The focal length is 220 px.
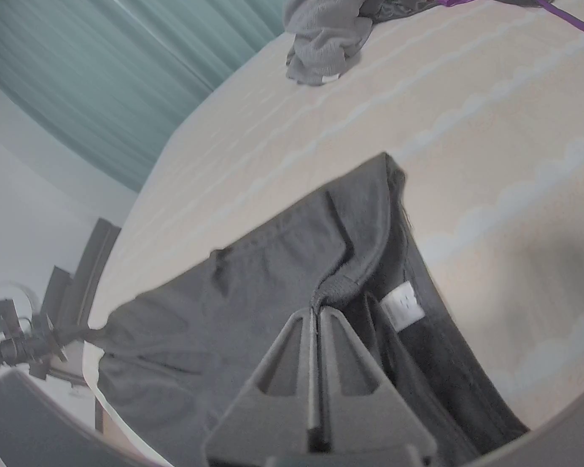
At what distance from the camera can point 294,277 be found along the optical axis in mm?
151

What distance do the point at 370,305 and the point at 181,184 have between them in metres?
0.48

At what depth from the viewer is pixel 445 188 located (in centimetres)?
11.3

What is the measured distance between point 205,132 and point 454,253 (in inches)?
25.03

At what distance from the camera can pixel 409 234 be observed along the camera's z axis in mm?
118

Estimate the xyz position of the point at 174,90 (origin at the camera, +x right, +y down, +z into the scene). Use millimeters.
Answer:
(-929, -1042, 1336)

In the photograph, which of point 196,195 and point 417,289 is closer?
point 417,289

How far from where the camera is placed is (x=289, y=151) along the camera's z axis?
0.784ft

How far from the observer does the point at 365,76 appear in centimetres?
21.1

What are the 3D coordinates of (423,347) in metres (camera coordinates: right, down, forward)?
(0.058, 0.054, 0.084)

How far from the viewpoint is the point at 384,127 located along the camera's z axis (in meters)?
0.16

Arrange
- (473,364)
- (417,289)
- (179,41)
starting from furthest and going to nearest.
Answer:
(179,41)
(417,289)
(473,364)

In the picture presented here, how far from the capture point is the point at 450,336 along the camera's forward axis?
0.263ft

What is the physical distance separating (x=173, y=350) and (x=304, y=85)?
0.40 meters

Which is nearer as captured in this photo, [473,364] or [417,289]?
[473,364]

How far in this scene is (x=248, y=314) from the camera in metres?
0.17

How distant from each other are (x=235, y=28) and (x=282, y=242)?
58.39 inches

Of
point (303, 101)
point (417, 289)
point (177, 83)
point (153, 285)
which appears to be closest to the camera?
point (417, 289)

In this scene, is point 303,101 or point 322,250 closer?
point 322,250

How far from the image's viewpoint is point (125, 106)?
1417 millimetres

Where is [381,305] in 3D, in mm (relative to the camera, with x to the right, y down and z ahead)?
(45, 38, 106)

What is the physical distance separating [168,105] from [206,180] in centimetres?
165.0

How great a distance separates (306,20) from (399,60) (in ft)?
0.50
